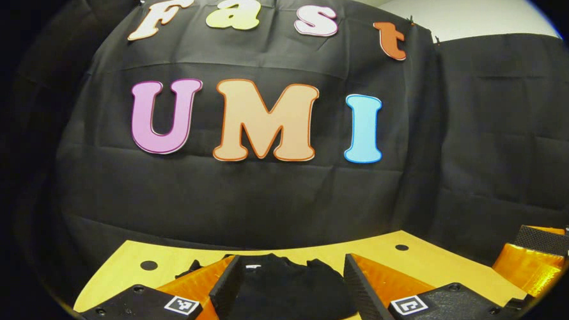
* **depth to the spot at 215,123:** 63.1 centimeters
* **the spot at 354,71 depth (from camera):** 69.2 centimeters
* **the spot at 353,194 depth:** 71.1 centimeters
* **the spot at 314,118 distance from lens:** 68.6 centimeters
* **3D dist the spot at 403,194 to the spot at 314,118:** 51.1 centimeters
* **camera depth of the spot at 286,129:** 66.4 centimeters
